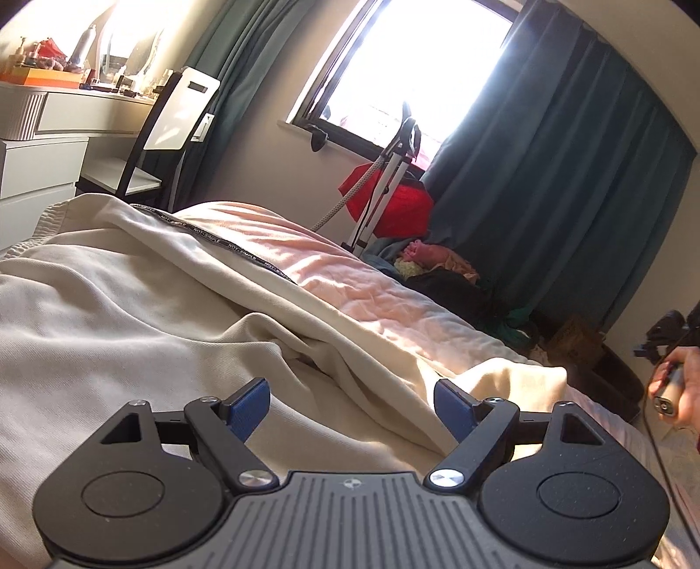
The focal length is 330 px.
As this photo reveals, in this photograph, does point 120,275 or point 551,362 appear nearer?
point 120,275

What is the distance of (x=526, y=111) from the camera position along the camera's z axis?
129.2 centimetres

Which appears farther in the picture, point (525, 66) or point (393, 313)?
point (525, 66)

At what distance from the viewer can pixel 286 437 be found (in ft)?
0.733

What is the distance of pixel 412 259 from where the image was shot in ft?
4.720

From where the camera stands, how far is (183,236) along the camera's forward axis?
0.336 meters

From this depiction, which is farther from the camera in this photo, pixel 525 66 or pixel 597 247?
pixel 597 247

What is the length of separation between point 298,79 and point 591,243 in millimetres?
1895

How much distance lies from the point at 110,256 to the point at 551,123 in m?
1.899

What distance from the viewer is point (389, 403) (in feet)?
1.000

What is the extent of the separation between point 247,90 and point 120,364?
5.732 feet

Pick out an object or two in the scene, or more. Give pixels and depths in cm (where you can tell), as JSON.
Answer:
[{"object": "pink bed sheet", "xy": [350, 280], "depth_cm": 58.4}, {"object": "red bag", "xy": [393, 209], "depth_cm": 131.7}, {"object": "white dresser", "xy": [39, 144]}, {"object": "chair", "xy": [170, 127], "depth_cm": 97.4}, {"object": "teal curtain", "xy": [560, 175], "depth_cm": 140.6}, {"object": "cream garment", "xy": [131, 307], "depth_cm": 23.9}]

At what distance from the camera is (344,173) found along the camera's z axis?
1.598 metres

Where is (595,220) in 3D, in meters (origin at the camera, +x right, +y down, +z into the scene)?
(1.395, -0.494, 1.459)

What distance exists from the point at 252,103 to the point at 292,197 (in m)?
0.613

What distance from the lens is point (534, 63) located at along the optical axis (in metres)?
1.170

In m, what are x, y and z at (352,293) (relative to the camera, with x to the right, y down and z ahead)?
(-0.003, -0.022, 0.552)

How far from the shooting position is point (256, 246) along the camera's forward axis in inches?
19.65
